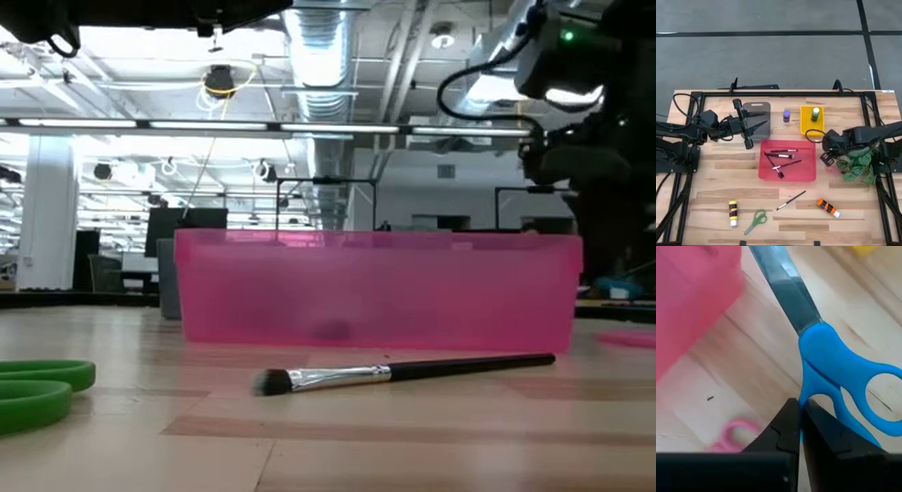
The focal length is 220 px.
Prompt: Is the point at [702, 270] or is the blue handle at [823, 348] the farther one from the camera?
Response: The point at [702, 270]

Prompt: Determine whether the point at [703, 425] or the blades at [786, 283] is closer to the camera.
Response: The blades at [786, 283]

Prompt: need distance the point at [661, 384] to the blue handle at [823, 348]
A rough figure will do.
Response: Approximately 5 inches

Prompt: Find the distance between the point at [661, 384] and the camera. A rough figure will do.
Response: Approximately 6 inches

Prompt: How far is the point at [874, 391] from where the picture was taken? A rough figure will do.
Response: Approximately 6 inches

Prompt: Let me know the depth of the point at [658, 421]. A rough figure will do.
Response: Approximately 6 inches

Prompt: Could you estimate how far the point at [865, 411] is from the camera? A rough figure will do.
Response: Approximately 4 inches

